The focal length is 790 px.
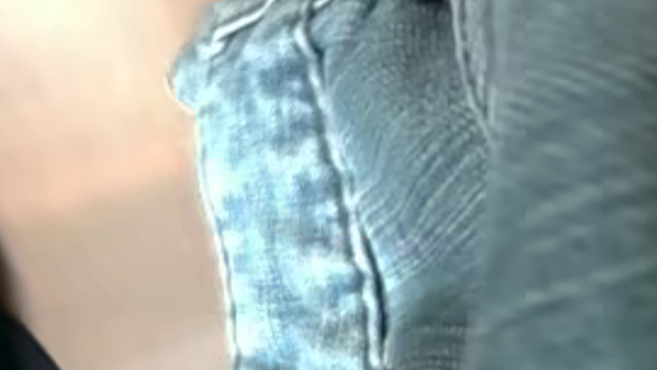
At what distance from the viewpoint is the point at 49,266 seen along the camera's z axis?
1.027 ft

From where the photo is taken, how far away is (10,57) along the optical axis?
11.37 inches

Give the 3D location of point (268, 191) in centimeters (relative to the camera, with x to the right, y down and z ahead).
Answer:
(-1.6, 0.1, 23.0)

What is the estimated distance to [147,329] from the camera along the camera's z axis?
31.5 centimetres

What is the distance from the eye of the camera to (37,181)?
30.2 centimetres

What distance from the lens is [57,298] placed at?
317mm

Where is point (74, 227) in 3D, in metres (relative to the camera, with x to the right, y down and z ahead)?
(-0.091, 0.015, 0.306)

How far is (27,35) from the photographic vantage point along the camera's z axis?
0.936ft

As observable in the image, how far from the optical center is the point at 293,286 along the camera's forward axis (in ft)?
0.802

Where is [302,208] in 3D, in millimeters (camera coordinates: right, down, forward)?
(-6, 6, 229)

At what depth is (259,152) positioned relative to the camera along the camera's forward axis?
22.4cm

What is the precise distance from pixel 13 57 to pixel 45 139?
0.030 m

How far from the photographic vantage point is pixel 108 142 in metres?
0.294

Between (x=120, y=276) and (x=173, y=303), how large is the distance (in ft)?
0.072
